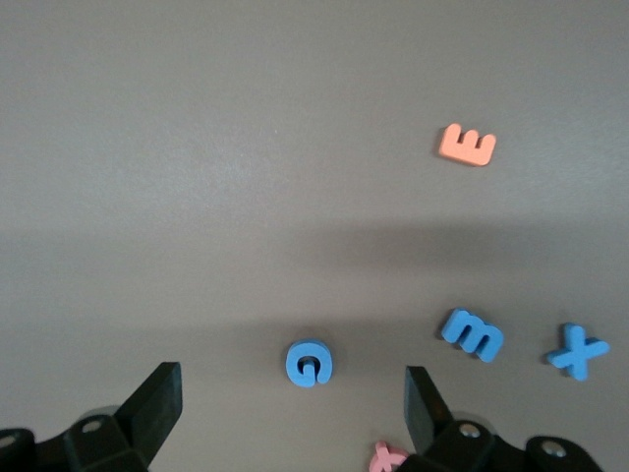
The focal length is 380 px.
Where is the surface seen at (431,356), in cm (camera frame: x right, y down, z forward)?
(8.0, 8.1, 26.5)

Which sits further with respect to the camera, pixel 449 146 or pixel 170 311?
pixel 170 311

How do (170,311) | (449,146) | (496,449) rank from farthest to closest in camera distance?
(170,311) > (449,146) > (496,449)

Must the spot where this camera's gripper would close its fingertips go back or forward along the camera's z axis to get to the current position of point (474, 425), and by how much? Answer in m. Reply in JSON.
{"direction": "back", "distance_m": 0.058}

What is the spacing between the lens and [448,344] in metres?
0.264

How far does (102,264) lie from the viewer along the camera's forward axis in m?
0.263

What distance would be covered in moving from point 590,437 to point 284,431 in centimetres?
21.7

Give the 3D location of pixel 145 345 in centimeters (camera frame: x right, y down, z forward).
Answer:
(-12.1, 7.4, 26.8)

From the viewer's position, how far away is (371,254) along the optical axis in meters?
0.259

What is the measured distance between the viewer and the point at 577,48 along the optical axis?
0.804 feet

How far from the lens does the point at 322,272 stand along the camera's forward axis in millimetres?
261

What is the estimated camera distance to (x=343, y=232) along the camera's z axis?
258 mm

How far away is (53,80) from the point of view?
9.93 inches

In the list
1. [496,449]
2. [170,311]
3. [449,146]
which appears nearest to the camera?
[496,449]

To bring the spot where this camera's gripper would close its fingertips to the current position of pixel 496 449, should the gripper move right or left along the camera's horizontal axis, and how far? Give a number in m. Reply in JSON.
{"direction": "right", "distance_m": 0.058}

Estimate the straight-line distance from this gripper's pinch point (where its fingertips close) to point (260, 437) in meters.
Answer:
0.138

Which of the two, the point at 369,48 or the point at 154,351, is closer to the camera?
the point at 369,48

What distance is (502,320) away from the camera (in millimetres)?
262

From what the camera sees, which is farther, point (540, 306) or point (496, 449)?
point (540, 306)

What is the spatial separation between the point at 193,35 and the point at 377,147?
142 mm

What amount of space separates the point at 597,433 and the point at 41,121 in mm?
441

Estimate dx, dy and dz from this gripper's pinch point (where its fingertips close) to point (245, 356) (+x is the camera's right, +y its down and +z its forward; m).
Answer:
(-0.041, 0.019, 0.103)

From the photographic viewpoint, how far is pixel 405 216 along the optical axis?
10.10 inches

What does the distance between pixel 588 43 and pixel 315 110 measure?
18.1 cm

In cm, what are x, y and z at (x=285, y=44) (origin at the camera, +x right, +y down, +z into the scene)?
(-2.1, -12.8, 24.8)

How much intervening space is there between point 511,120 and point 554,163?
0.041m

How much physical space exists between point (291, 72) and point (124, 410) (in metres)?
0.214
